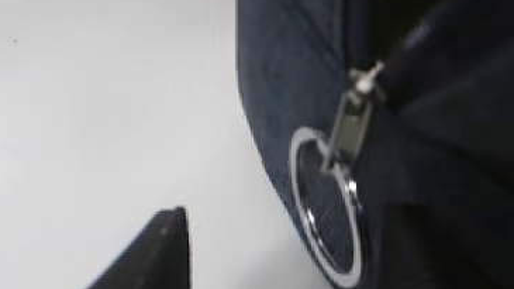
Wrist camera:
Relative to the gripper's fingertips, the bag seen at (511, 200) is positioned thirty-three millimetres right, twenty millimetres up and fourteen millimetres back.
